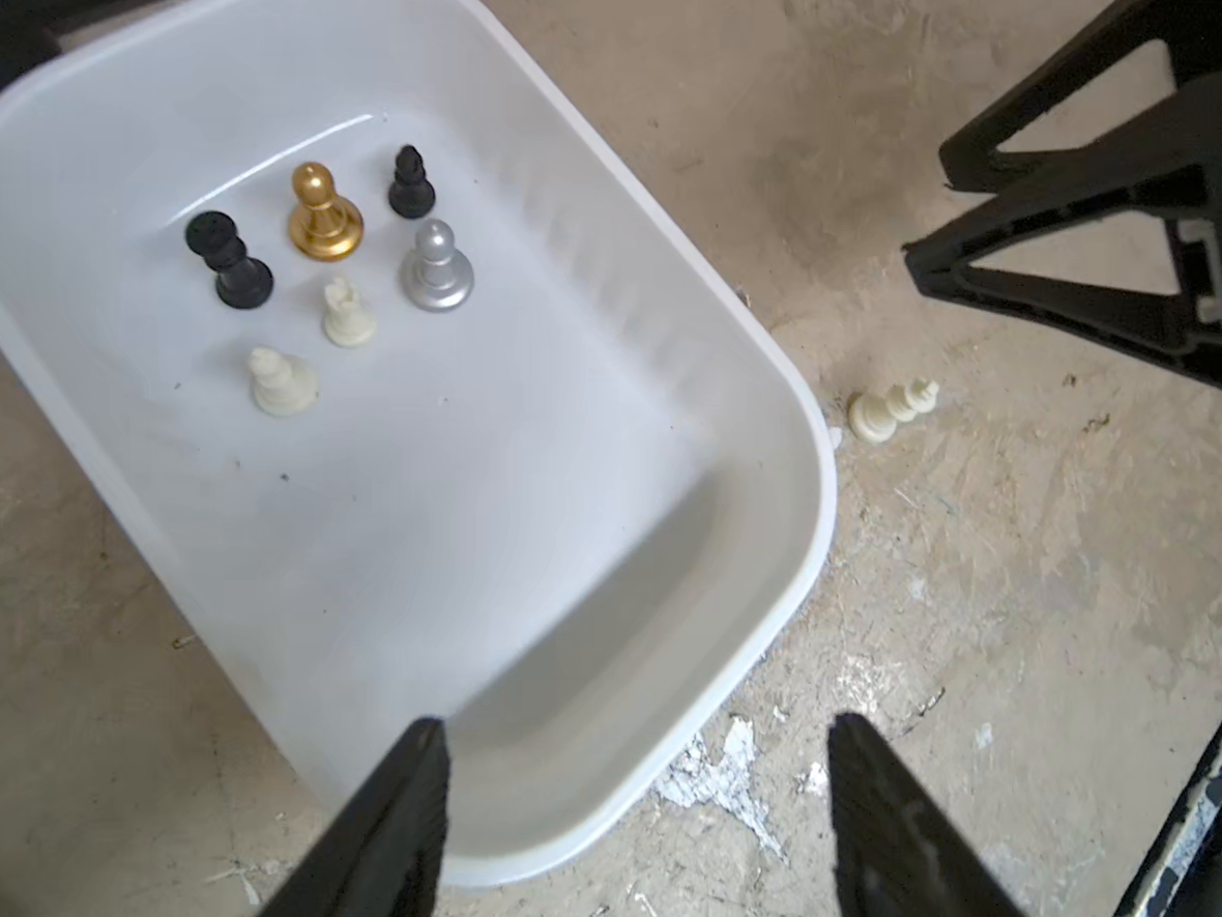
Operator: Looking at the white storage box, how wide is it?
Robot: about 16.2 cm
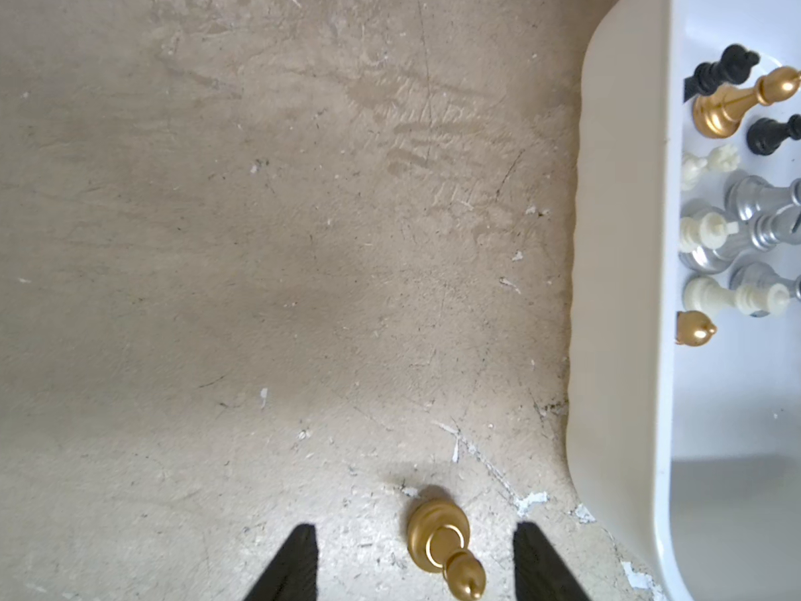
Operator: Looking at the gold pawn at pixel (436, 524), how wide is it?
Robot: about 2.1 cm
